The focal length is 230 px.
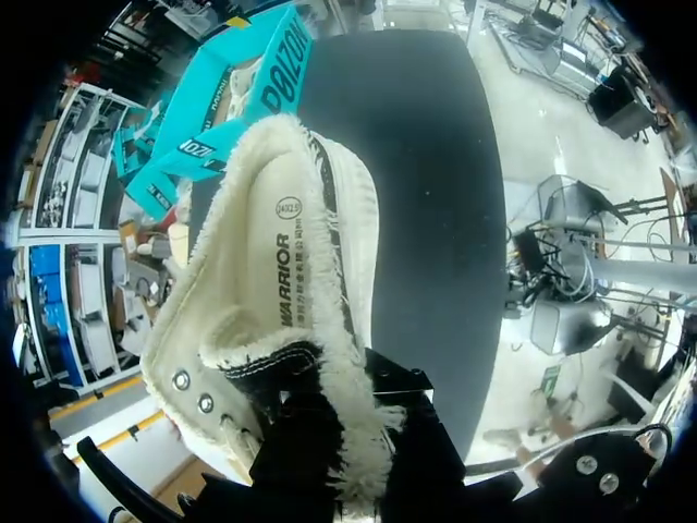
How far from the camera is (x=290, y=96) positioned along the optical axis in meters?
0.344

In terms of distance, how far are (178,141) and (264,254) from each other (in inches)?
20.22

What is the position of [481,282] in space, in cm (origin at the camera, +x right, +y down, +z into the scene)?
(20.7, 2.3, 33.6)

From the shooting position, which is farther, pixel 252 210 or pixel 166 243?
pixel 166 243

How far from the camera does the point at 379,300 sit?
37.2 cm

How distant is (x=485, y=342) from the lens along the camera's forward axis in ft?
1.104

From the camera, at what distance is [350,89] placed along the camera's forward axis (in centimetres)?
36.4

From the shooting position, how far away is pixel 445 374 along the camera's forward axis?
0.352 m

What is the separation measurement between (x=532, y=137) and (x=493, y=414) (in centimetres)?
167.2

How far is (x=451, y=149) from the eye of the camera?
0.335 meters

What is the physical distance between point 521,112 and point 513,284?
1.062 meters

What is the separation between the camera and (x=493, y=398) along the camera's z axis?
100.8 cm

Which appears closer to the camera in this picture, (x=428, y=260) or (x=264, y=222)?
(x=264, y=222)

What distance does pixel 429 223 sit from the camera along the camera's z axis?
0.350m

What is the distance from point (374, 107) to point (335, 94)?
9.1 centimetres

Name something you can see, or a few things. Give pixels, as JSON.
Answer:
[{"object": "frayed cream collar", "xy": [261, 347]}]

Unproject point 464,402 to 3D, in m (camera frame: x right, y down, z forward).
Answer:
(0.207, 0.253, 0.346)
